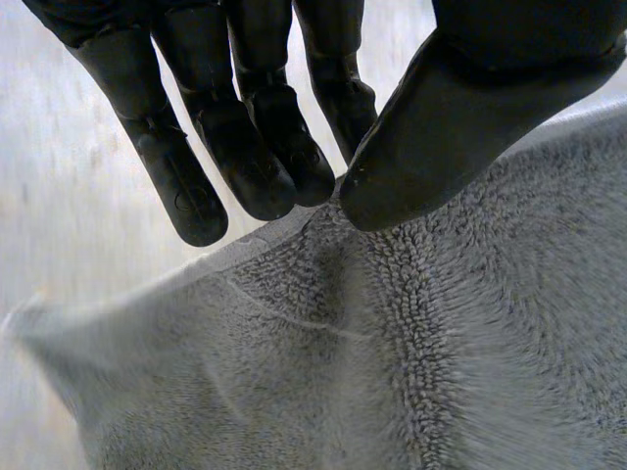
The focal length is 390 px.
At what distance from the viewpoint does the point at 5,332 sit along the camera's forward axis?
458 millimetres

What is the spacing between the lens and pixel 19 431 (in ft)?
1.39

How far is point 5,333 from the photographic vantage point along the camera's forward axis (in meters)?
0.46

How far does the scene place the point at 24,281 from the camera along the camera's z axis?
48.6 cm

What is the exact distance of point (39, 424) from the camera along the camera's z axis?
1.399 ft
